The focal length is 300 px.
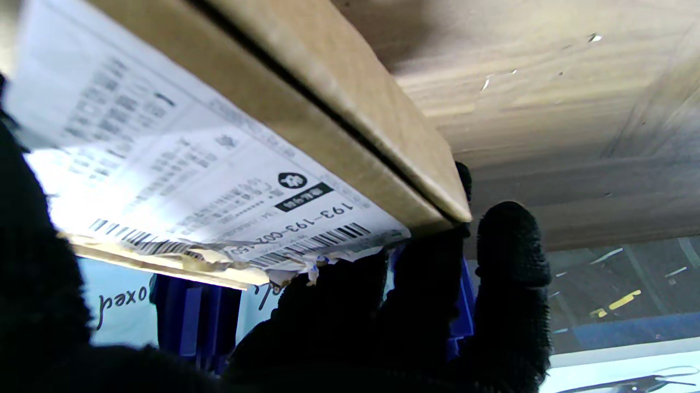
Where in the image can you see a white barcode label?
(208, 180)

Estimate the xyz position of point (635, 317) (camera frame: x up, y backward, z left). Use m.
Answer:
(-0.172, -0.432, -0.441)

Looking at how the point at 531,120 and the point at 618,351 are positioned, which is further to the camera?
the point at 618,351

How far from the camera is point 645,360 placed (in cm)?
40.5

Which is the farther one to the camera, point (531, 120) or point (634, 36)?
point (531, 120)

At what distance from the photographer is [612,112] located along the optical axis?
16.8 centimetres

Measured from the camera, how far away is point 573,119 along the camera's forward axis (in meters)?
0.17

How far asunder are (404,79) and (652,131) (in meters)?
0.18

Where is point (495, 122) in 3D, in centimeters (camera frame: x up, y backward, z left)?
(4.5, -16.9, -9.1)

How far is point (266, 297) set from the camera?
247mm

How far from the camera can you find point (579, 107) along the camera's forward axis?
16.2 centimetres

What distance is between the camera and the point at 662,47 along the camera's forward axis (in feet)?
0.42

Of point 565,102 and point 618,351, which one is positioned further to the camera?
point 618,351

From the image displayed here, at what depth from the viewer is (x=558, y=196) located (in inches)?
10.68

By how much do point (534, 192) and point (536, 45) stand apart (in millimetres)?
175

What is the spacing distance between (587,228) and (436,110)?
350 millimetres

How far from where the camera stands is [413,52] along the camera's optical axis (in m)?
0.12

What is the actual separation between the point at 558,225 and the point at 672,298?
274 mm
